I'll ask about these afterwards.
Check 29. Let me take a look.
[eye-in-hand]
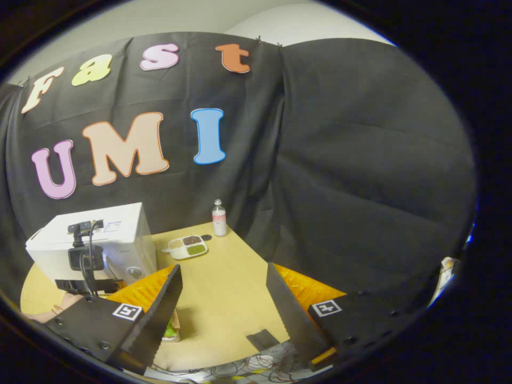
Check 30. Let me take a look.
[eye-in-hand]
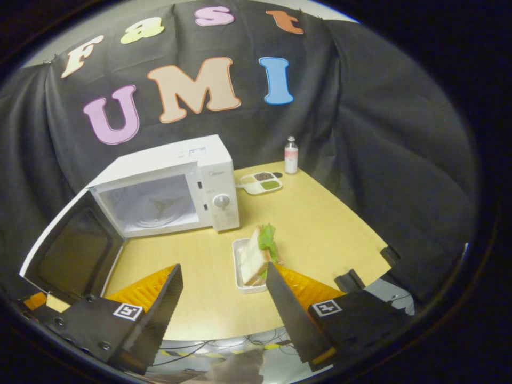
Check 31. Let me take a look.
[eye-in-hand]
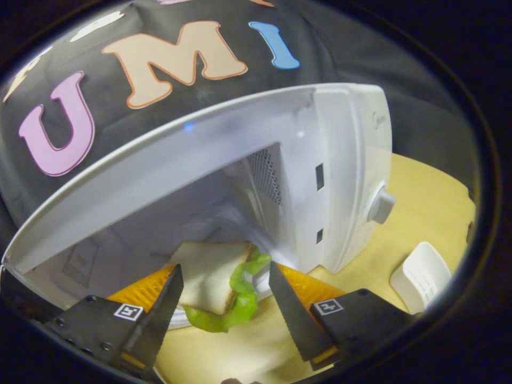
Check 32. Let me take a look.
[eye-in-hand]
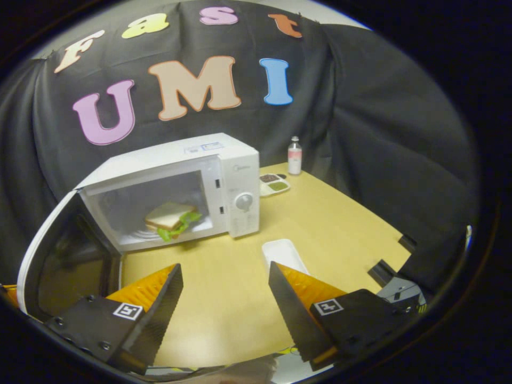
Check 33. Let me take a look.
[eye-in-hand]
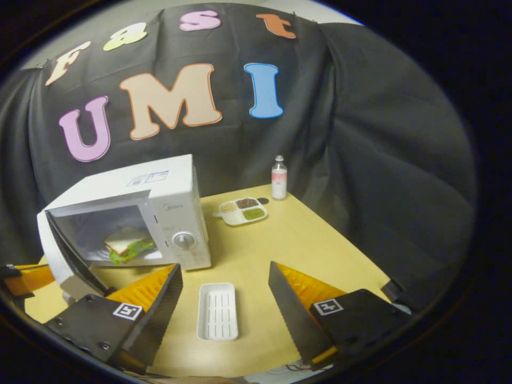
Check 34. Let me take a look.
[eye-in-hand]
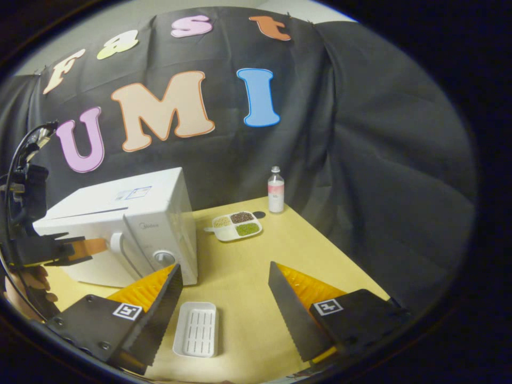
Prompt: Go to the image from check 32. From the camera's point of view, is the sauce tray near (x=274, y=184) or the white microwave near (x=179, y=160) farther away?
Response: sauce tray

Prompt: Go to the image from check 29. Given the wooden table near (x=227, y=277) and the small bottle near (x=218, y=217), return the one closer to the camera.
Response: wooden table

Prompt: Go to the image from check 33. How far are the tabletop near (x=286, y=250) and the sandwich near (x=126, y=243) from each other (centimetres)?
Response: 42.7

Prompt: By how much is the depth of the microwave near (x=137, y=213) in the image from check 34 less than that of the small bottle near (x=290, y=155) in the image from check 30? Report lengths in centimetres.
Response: 51.4

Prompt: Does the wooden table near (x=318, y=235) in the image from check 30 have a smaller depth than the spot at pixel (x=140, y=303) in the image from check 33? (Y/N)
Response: N

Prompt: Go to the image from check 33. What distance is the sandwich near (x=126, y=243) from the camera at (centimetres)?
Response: 32.2

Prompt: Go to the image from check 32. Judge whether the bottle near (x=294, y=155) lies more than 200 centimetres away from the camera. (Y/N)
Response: N

